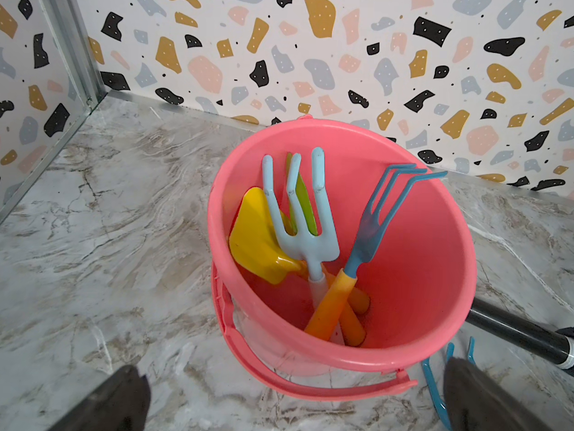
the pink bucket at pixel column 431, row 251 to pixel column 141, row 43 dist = 510 mm
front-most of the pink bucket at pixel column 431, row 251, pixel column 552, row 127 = The pink bucket at pixel column 431, row 251
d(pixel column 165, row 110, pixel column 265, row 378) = 450 mm
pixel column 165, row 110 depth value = 526 mm
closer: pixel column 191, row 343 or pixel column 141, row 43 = Pixel column 191, row 343
